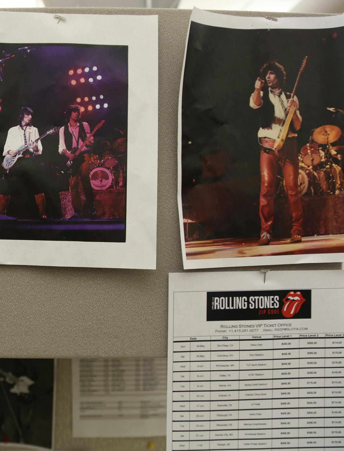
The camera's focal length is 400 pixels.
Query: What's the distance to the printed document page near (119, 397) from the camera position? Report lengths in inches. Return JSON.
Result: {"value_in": 22.8}
